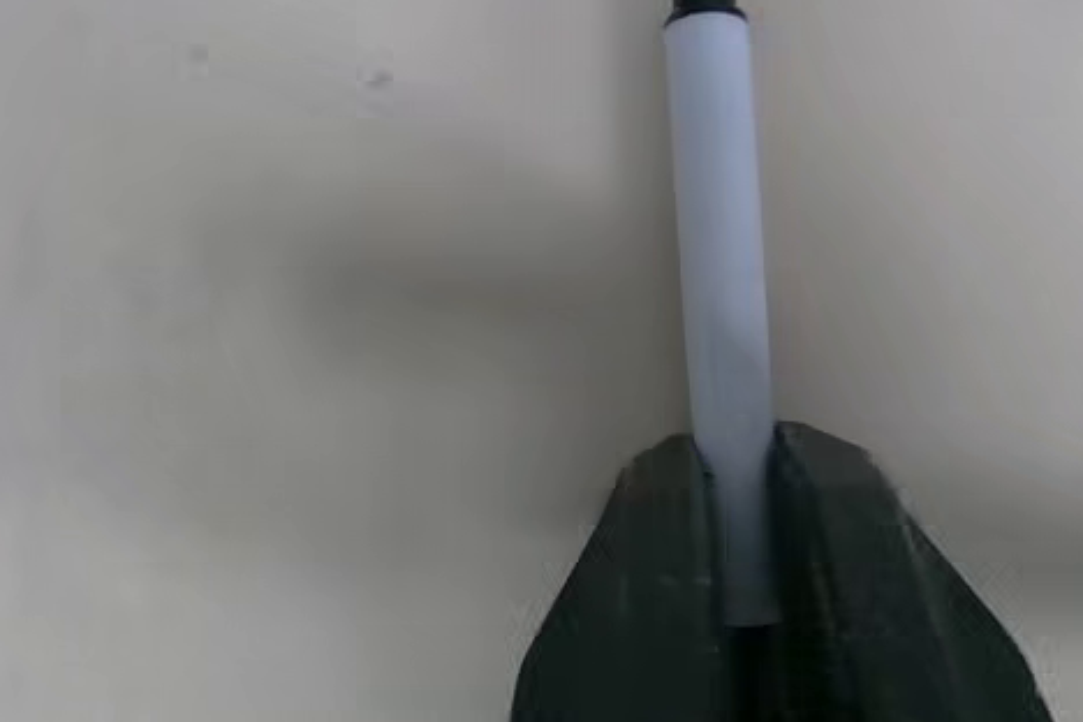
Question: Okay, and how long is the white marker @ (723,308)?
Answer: 6.1 cm

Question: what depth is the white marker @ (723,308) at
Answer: 9.1 cm

